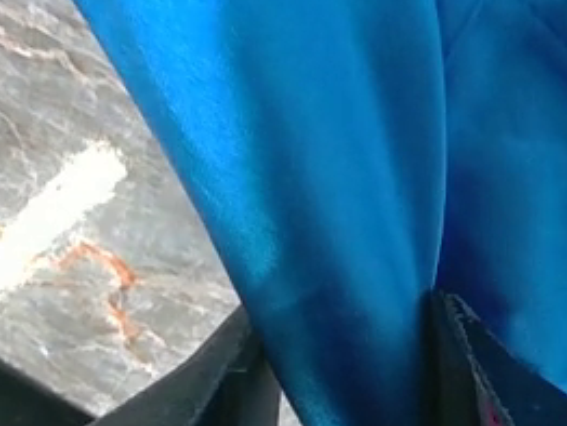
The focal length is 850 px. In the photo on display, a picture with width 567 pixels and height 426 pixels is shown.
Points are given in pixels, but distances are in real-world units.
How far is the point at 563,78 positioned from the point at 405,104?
1.05 inches

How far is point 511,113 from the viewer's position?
131 mm

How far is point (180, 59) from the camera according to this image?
108mm

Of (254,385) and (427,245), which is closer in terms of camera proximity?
(254,385)

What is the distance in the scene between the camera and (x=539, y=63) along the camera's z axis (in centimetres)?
12.6

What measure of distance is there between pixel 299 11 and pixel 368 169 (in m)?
0.03

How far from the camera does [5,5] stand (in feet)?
0.44

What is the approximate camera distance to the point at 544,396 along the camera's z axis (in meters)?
0.09

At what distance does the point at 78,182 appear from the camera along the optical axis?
6.08 inches

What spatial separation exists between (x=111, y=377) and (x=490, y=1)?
11.5 cm

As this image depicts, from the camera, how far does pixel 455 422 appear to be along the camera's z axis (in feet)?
0.35

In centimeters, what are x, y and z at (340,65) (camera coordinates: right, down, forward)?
(0.8, -2.0, 11.3)

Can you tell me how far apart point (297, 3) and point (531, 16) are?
0.04 m

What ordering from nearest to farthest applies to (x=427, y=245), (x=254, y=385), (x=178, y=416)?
(x=178, y=416) < (x=254, y=385) < (x=427, y=245)

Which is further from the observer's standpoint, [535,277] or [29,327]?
[29,327]

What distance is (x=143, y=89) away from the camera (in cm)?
11.5

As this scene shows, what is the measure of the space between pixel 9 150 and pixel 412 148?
7.2cm

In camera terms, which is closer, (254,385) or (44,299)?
(254,385)

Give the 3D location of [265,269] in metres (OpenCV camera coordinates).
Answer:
(-0.002, 0.008, 0.120)

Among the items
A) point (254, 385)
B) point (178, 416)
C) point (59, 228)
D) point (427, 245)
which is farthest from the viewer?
point (59, 228)

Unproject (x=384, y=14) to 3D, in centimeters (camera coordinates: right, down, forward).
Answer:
(1.4, -2.7, 11.4)

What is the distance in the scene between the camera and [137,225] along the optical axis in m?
0.16

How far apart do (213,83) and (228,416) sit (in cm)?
4.2
